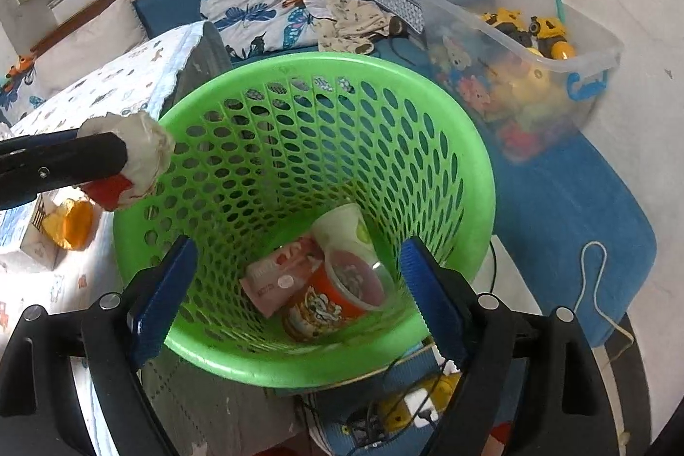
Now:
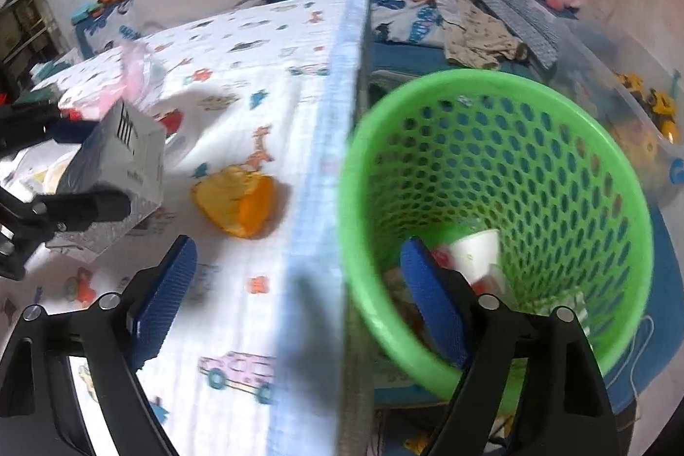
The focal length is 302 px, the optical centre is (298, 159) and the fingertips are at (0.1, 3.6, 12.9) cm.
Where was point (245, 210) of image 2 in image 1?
[65, 229]
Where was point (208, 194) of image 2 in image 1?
[49, 223]
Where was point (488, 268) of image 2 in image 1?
[348, 244]
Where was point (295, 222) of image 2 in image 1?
[103, 231]
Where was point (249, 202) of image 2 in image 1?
[67, 222]
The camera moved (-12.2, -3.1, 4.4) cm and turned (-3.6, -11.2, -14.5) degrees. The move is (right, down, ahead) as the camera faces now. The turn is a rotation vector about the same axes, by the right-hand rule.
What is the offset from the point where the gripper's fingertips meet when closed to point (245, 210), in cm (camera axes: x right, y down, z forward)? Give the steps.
Same point in image 1: (65, 229)
Lens distortion: too large to triangulate
Depth by eye: about 17.8 cm
Right of the camera = (x - centre x) * depth / focal length = (245 - 298) * 17.8 / 302 = -3.1 cm
Down from the camera = (y - centre y) * depth / focal length = (210 - 159) * 17.8 / 302 = 3.0 cm
From the fingertips = (right, down, depth) - fingertips = (-3.1, 3.0, 17.8) - (0.1, 3.6, 12.9) = (-3.2, -0.6, 4.9) cm
Between the fingers? no
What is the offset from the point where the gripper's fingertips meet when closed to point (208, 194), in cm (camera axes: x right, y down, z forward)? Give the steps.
Same point in image 1: (49, 223)
Lens distortion: too large to triangulate
Depth by eye: about 18.7 cm
Right of the camera: about -5.8 cm
Down from the camera: about 2.3 cm
From the fingertips = (right, down, depth) - fingertips = (-5.8, 2.3, 18.7) - (0.1, 3.6, 12.9) = (-5.9, -1.3, 5.8) cm
Between the fingers? no
